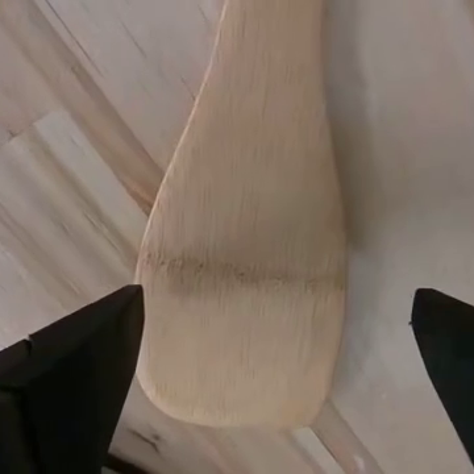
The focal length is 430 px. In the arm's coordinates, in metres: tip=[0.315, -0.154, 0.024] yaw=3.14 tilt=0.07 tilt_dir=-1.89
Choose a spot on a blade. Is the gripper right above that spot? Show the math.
Blade: at (246, 263)
Going straight down, the gripper lands at: (278, 299)
Gap right in the image ≈ -0.009 m
Gap up in the image ≈ 0.011 m
Image right, in the arm's axes = (cos(yaw), sin(yaw)) = (cos(3.14), sin(3.14)) = (-1.000, 0.002)
Image up, in the arm's axes = (-sin(yaw), cos(yaw)) = (-0.002, -1.000)
Move = gap right × image right + gap up × image up = -0.009 × (-1.000, 0.002) + 0.011 × (-0.002, -1.000) = (0.009, -0.011) m
Goal = tip + move = (0.315, -0.154) + (0.009, -0.011) = (0.324, -0.165) m
Distance to move = √(0.009² + (-0.011)²) = 0.014 m
Lined up (within 0.02 m)? 0.014 < 0.02, so yes
